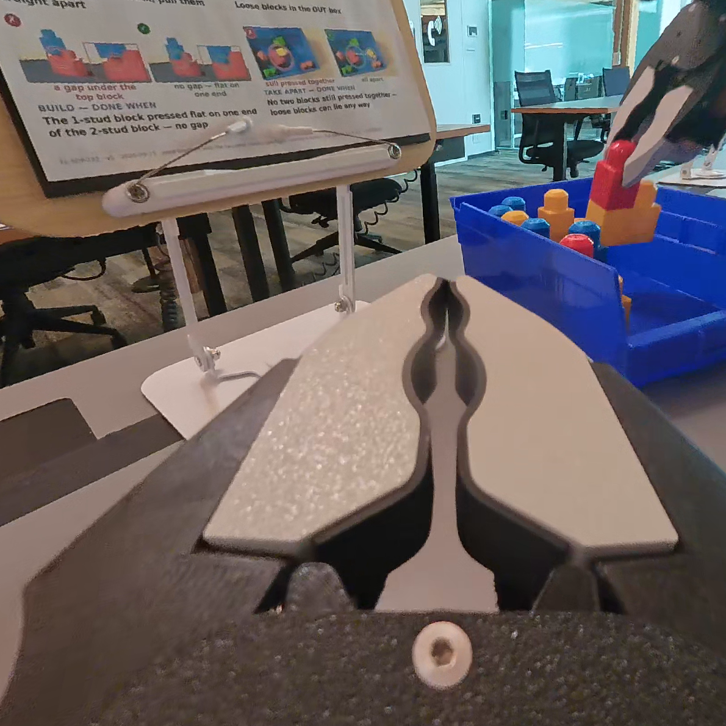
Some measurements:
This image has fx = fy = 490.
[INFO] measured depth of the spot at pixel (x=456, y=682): 5 centimetres
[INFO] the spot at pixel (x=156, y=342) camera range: 53 centimetres
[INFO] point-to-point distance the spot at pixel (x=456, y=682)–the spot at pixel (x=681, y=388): 36 centimetres
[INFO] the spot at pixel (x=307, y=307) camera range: 56 centimetres
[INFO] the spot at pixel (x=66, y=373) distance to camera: 50 centimetres
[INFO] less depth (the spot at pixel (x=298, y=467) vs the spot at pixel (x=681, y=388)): the spot at pixel (x=298, y=467)
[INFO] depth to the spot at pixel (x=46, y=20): 29 centimetres
